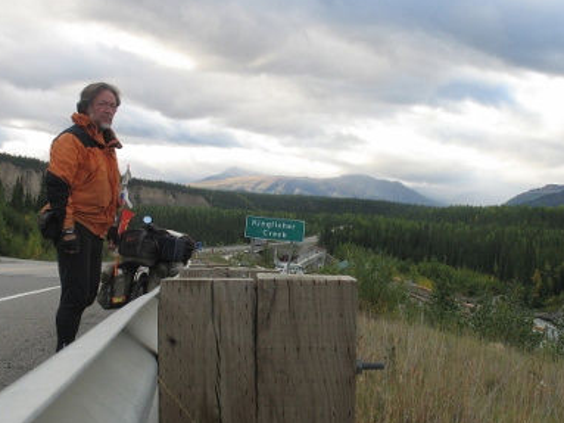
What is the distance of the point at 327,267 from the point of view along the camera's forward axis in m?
13.9

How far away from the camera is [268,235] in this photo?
15.5m

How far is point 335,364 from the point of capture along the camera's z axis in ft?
6.77

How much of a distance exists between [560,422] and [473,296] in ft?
27.1

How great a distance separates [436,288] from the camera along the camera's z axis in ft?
39.6

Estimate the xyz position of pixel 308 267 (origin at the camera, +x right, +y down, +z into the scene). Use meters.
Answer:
(0.63, 1.34, 16.62)

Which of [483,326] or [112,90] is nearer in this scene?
[112,90]

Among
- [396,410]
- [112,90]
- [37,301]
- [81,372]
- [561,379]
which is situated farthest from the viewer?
[37,301]

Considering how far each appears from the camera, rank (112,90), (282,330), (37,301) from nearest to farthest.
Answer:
(282,330) → (112,90) → (37,301)

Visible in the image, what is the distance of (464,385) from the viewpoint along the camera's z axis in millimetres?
4604

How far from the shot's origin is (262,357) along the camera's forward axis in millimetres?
2061

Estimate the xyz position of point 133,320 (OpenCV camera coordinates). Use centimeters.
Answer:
(-48, 35, 222)

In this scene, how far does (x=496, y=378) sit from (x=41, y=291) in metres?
9.03

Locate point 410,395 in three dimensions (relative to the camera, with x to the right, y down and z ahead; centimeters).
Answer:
(74, 106, 403)

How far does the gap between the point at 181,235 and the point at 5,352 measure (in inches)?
75.6

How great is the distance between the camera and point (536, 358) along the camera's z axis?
8.41m

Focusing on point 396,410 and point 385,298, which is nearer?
point 396,410

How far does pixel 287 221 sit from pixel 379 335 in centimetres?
810

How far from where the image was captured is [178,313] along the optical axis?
2084mm

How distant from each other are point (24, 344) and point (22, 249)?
5810 cm

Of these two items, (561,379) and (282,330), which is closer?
(282,330)

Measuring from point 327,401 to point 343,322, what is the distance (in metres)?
0.24

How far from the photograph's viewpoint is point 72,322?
16.2ft
